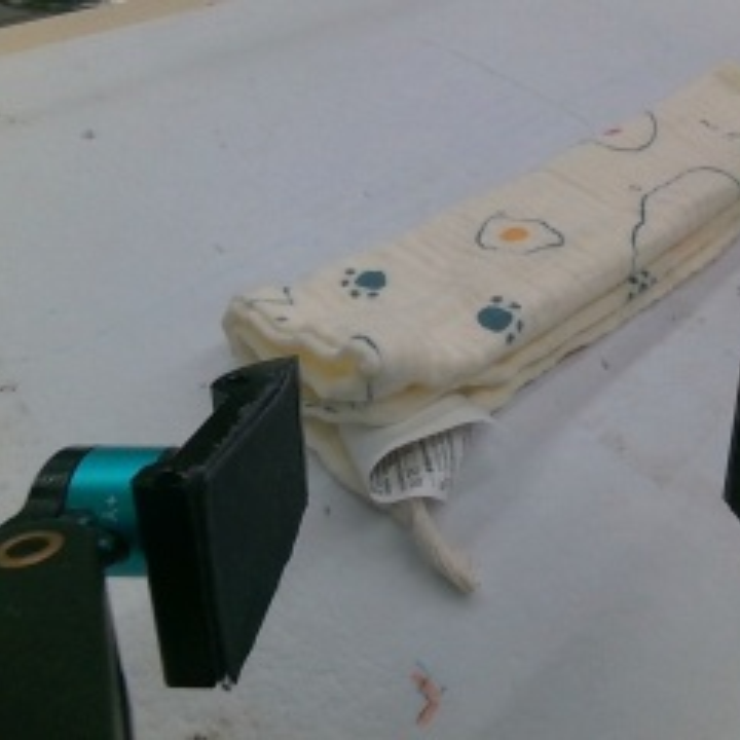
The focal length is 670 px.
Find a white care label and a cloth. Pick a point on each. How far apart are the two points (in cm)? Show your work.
White care label: at (405, 454), depth ≈ 17.8 cm
Cloth: at (454, 309), depth ≈ 19.5 cm
Offset across the image ≈ 4.2 cm
Depth offset = 19.5 - 17.8 = 1.7 cm
Total distance = sqrt(offset across the image^2 + depth offset^2) = sqrt(4.2^2 + 1.7^2) = 4.5 cm
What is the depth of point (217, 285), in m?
0.237
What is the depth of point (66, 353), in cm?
21.1
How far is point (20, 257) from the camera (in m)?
0.237
